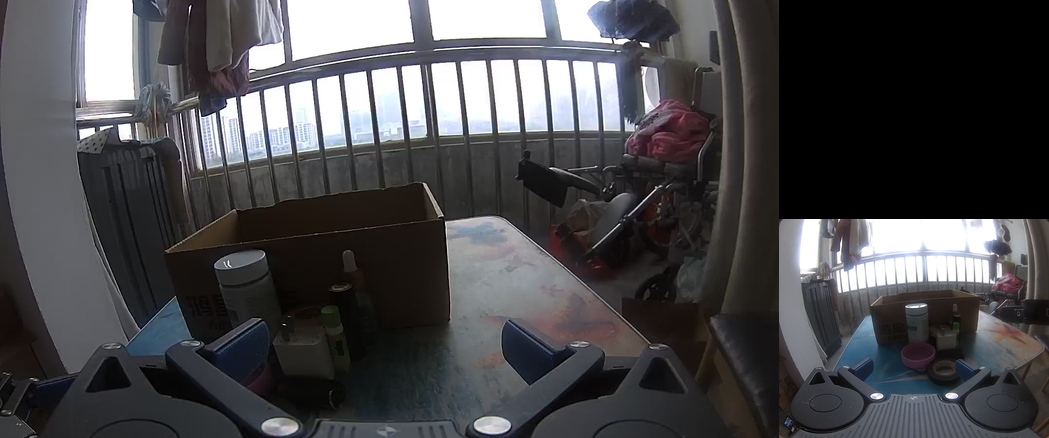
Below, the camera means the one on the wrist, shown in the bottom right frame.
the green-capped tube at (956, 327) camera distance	272 millimetres
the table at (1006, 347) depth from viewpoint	266 millimetres
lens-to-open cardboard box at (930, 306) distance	309 millimetres
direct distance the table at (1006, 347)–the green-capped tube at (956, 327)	156 millimetres
